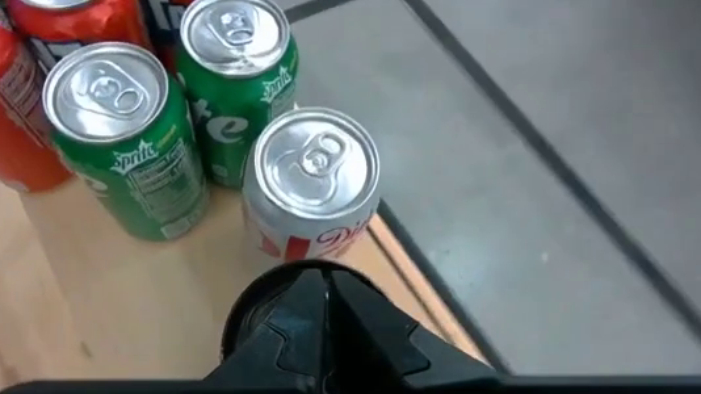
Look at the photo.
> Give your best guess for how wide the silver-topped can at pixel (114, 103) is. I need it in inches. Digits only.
2.3
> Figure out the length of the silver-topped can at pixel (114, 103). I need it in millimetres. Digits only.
119
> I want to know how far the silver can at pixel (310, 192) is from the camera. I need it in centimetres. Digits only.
17.8
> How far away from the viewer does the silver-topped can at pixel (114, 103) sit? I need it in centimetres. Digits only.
18.6
